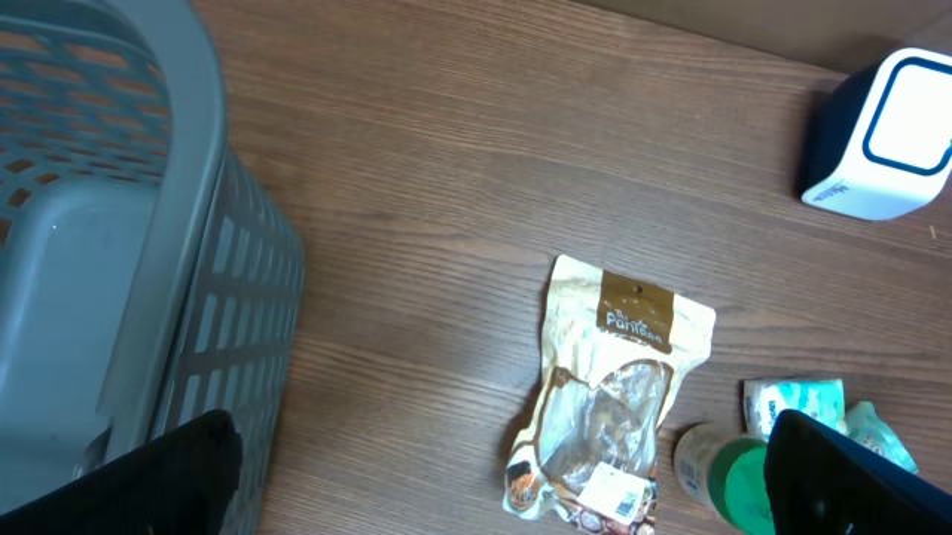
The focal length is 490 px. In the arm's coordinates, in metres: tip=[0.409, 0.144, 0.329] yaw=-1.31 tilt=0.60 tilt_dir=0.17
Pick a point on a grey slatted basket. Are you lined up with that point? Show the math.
Grey slatted basket: pixel (153, 253)
Going straight down, the gripper lands at: (452, 362)
Error right in the picture ≈ -0.099 m
Error up in the picture ≈ 0.046 m
Picture right, in the arm's axes = (cos(yaw), sin(yaw)) = (cos(-1.31), sin(-1.31)) = (0.258, -0.966)
Picture up, in the arm's axes = (-sin(yaw), cos(yaw)) = (0.966, 0.258)
Move = error right × picture right + error up × picture up = -0.099 × (0.258, -0.966) + 0.046 × (0.966, 0.258) = (0.019, 0.108) m
New position = tip + move = (0.409, 0.144) + (0.019, 0.108) = (0.428, 0.252) m
Length of the move = √(0.019² + 0.108²) = 0.110 m
Lined up (within 0.02 m)? 0.110 ≥ 0.02, so no
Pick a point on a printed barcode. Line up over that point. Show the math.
Printed barcode: pixel (626, 506)
Going straight down, the gripper lands at: (452, 362)
Error right in the picture ≈ 0.142 m
Error up in the picture ≈ -0.113 m
Picture right, in the arm's axes = (cos(yaw), sin(yaw)) = (cos(-1.31), sin(-1.31)) = (0.258, -0.966)
Picture up, in the arm's axes = (-sin(yaw), cos(yaw)) = (0.966, 0.258)
Move = error right × picture right + error up × picture up = 0.142 × (0.258, -0.966) + (-0.113) × (0.966, 0.258) = (-0.073, -0.166) m
New position = tip + move = (0.409, 0.144) + (-0.073, -0.166) = (0.336, -0.022) m
Length of the move = √((-0.073)² + (-0.166)²) = 0.181 m
Lined up before the move (within 0.02 m)? 0.181 ≥ 0.02, so no
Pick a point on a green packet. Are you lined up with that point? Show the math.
Green packet: pixel (771, 394)
Going straight down, the gripper lands at: (452, 362)
Error right in the picture ≈ 0.272 m
Error up in the picture ≈ -0.026 m
Picture right, in the arm's axes = (cos(yaw), sin(yaw)) = (cos(-1.31), sin(-1.31)) = (0.258, -0.966)
Picture up, in the arm's axes = (-sin(yaw), cos(yaw)) = (0.966, 0.258)
Move = error right × picture right + error up × picture up = 0.272 × (0.258, -0.966) + (-0.026) × (0.966, 0.258) = (0.045, -0.269) m
New position = tip + move = (0.409, 0.144) + (0.045, -0.269) = (0.454, -0.125) m
Length of the move = √(0.045² + (-0.269)²) = 0.273 m
Lined up (within 0.02 m)? 0.273 ≥ 0.02, so no
